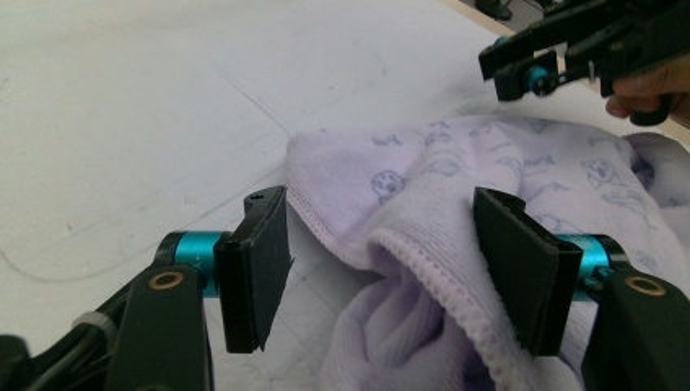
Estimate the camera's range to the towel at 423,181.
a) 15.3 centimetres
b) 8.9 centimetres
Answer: a
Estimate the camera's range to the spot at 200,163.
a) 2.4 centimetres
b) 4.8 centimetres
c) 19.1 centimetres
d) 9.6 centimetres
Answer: c
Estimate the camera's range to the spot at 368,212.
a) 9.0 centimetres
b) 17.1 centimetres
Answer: b
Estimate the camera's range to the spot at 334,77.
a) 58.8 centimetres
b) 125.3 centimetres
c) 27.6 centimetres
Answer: c
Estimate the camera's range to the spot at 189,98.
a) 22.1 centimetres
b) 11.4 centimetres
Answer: a
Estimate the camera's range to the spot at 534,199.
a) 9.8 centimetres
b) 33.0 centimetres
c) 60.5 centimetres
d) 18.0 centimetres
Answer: d
